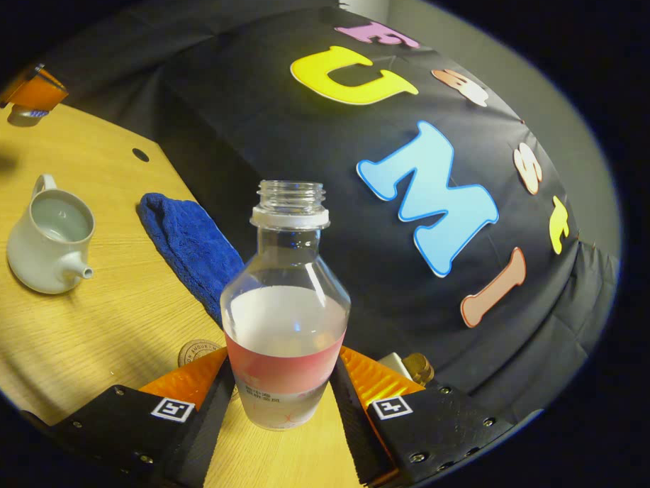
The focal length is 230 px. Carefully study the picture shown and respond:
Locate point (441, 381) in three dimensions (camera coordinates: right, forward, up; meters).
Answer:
(0.420, 0.545, -0.494)

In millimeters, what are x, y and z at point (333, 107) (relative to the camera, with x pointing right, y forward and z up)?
(44, 509, 412)

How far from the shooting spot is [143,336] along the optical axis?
0.470 ft

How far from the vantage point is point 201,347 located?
195 millimetres

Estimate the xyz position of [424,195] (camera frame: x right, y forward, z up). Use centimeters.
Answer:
(26.2, 53.6, 14.0)

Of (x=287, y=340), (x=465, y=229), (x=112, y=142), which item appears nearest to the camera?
(x=287, y=340)

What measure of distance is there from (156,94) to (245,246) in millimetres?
652

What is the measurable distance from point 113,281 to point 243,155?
462 mm

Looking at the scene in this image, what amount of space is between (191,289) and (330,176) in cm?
41.0

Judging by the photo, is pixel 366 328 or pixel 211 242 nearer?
pixel 211 242

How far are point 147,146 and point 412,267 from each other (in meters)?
0.83

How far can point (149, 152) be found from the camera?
0.45m

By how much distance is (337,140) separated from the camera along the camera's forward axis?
515mm

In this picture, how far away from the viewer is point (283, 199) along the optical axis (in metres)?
0.07

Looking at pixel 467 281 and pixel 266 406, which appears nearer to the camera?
pixel 266 406

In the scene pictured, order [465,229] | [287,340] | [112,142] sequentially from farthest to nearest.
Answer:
[465,229]
[112,142]
[287,340]

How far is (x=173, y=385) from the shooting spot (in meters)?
0.06

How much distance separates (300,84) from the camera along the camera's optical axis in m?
0.49

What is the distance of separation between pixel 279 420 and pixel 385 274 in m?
0.48

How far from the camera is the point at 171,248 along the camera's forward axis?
10.49 inches

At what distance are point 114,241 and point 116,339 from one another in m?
0.15

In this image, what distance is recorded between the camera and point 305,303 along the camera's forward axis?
0.259 ft

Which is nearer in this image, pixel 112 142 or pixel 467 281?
pixel 112 142
